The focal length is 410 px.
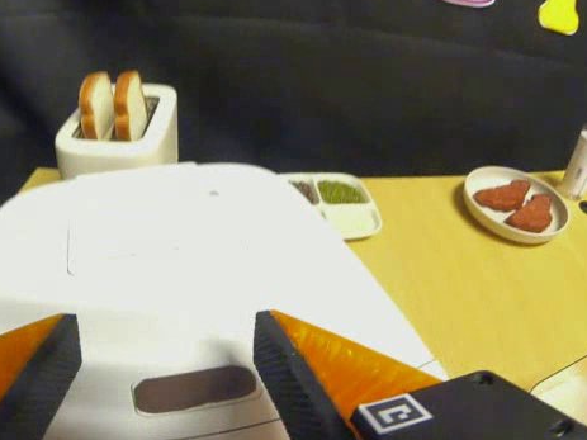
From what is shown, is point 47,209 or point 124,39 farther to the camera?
point 124,39

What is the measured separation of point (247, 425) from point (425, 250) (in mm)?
429

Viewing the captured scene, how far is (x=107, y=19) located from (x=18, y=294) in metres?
0.49

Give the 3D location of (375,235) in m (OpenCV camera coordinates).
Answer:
(0.116, 0.027, 0.563)

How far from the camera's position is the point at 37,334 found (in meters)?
0.12

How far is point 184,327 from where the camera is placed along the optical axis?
22.1cm

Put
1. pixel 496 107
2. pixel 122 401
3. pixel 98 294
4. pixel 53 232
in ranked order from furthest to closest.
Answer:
pixel 496 107, pixel 53 232, pixel 98 294, pixel 122 401

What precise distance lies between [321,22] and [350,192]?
300 mm

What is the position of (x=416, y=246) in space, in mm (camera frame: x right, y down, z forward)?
(175, 48, 554)

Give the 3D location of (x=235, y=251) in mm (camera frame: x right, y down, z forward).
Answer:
(-39, 25, 280)

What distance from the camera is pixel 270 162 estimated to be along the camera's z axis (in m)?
0.71

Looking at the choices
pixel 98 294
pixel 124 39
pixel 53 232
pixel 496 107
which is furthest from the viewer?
pixel 496 107

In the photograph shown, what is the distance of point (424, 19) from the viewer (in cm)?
59.3

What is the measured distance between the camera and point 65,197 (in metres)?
0.30

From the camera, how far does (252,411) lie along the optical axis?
7.05 inches

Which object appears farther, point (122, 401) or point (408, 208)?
point (408, 208)

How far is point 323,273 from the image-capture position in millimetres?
271

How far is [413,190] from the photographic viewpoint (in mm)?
676

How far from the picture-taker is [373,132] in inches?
28.19

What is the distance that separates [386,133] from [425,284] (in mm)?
352

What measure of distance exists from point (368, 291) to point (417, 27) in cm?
55.7

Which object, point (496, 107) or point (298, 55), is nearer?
point (298, 55)

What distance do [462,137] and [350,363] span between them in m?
0.76
